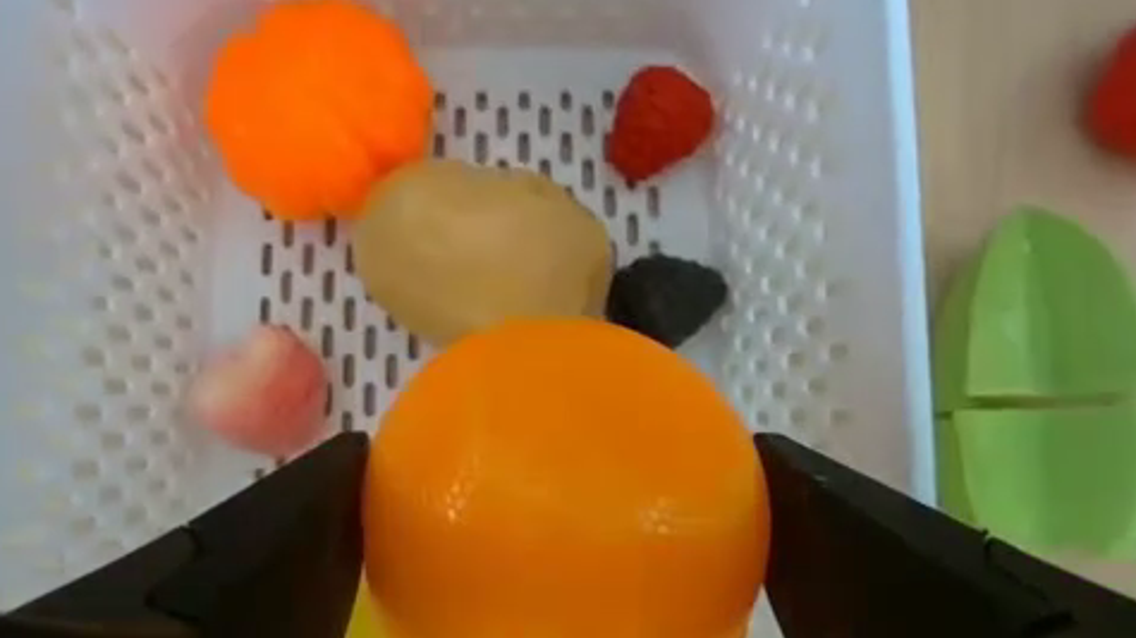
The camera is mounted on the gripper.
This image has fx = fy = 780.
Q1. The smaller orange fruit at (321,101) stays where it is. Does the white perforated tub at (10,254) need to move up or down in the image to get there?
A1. up

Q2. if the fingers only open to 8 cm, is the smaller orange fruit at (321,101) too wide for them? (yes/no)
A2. no

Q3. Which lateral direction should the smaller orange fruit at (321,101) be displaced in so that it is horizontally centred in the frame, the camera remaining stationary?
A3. right

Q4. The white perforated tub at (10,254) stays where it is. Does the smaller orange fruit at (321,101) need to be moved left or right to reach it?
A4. left

